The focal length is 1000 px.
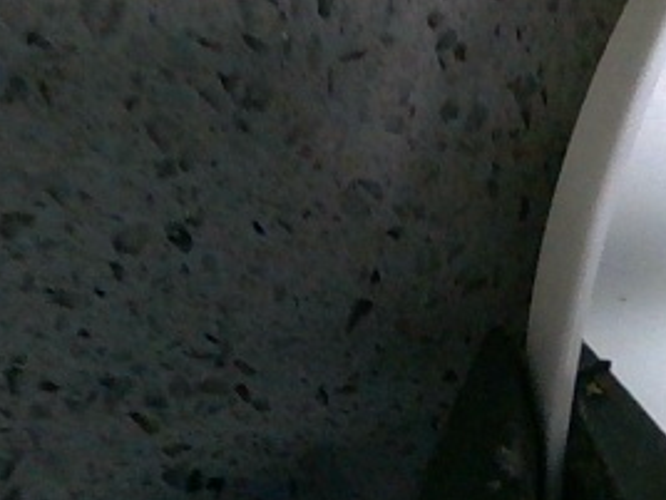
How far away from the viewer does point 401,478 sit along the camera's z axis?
10.8 cm

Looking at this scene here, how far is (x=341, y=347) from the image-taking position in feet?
0.33

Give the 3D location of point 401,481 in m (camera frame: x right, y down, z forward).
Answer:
(0.008, 0.025, 0.108)

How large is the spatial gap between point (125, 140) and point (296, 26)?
0.74 inches

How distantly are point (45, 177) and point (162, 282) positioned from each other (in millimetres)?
14

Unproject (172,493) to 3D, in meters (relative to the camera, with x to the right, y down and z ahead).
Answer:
(-0.015, 0.023, 0.097)

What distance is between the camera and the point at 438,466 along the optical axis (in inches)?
3.22

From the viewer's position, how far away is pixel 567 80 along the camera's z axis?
0.11 meters

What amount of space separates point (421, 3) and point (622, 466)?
47mm

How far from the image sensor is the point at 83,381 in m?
0.09

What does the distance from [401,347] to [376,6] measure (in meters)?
0.04

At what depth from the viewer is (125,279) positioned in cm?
9.0

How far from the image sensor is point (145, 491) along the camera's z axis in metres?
0.10

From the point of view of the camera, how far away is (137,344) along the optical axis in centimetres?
9.2

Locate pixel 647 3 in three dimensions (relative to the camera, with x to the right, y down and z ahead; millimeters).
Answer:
(30, -23, 90)

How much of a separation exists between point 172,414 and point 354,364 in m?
0.02

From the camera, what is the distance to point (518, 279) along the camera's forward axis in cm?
10.9

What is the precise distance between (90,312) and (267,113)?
0.077ft
